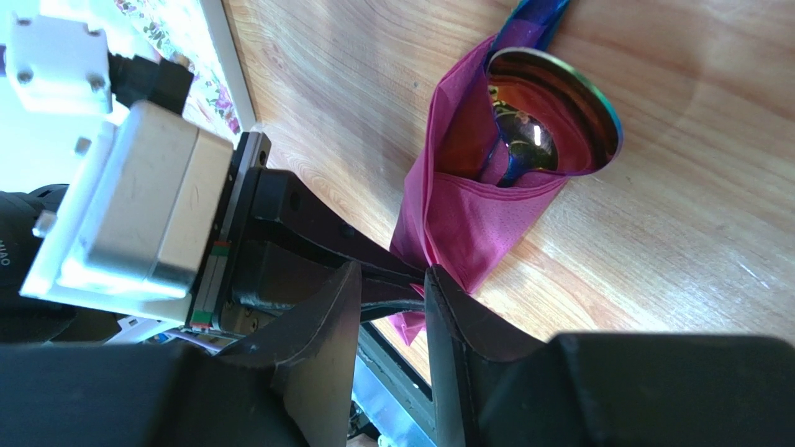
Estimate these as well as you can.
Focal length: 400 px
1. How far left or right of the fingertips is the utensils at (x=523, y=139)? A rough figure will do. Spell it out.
four centimetres to the right
